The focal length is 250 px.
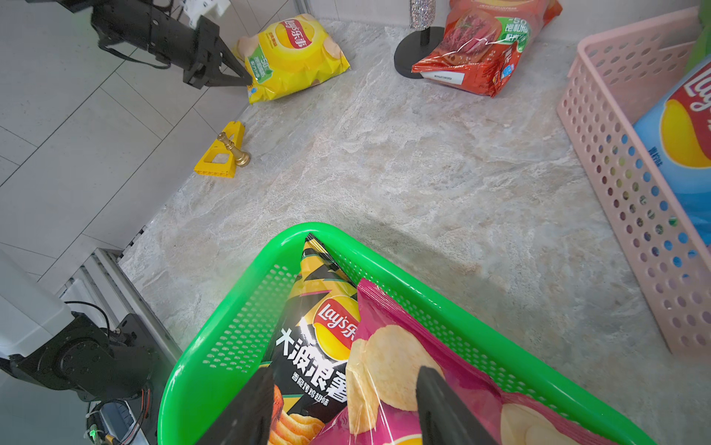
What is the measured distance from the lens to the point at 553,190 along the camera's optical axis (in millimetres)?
318

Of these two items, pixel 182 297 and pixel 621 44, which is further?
pixel 182 297

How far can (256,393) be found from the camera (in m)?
0.073

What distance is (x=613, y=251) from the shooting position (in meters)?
0.275

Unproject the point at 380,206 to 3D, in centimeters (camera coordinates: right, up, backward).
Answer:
(5.4, 4.1, -38.6)

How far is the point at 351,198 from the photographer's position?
407 millimetres

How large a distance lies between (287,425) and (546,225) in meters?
0.356

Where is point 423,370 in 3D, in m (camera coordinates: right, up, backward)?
(0.028, -0.046, -0.091)

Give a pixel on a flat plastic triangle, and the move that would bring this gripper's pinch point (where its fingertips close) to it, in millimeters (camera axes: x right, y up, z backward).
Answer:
[217, 158], offset (-274, 204, -438)

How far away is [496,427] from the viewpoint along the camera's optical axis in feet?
0.500

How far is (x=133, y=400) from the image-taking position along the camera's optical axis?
1.199ft

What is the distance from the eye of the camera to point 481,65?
35.3 cm

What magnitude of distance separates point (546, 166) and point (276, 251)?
0.369 m

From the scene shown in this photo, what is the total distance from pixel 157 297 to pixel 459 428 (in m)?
0.534

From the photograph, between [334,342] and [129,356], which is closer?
[334,342]

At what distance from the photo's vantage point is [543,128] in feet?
1.161

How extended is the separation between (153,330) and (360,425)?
0.414 meters
